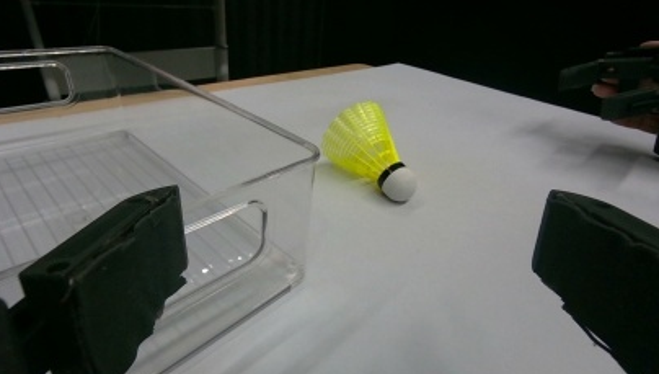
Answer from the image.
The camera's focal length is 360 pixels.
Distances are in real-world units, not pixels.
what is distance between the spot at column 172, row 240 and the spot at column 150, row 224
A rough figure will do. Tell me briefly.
Straight line: 1 cm.
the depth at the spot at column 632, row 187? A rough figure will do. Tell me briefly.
Maybe 35 cm.
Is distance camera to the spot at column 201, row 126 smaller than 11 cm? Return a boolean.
false
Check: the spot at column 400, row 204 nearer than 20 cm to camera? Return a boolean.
false
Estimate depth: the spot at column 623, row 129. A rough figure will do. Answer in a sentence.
I'd say 50 cm.
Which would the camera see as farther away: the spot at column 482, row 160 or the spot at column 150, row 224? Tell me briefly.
Farther: the spot at column 482, row 160
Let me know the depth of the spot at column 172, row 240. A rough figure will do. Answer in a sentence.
It's about 8 cm away.
